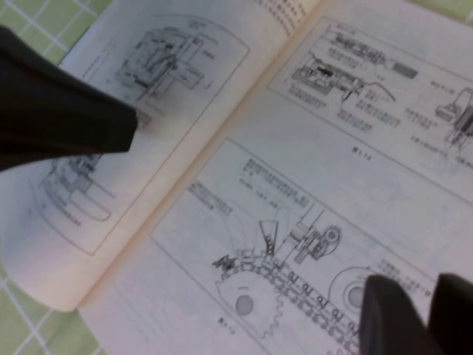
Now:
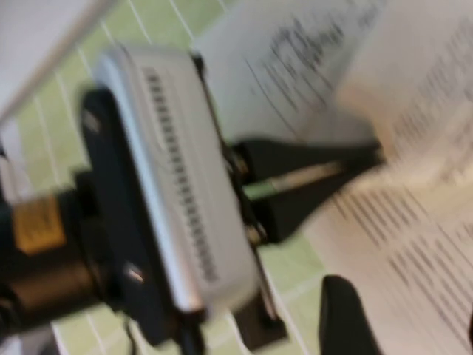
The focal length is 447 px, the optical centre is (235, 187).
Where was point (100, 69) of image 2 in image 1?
out of view
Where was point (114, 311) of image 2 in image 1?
out of view
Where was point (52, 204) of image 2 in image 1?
moved
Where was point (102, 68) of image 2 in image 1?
out of view
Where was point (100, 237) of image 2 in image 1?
out of view
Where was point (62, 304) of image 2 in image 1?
moved
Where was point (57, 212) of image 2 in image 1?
out of view
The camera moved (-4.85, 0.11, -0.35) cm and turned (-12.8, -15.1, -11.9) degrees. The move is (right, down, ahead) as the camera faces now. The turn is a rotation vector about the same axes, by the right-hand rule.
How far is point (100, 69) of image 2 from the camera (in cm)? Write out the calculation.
Match in image 1: out of view, so can't triangulate
Estimated depth ≈ 13.1 cm
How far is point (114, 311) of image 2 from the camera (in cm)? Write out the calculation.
Match in image 1: out of view, so can't triangulate
Estimated depth ≈ 18.0 cm
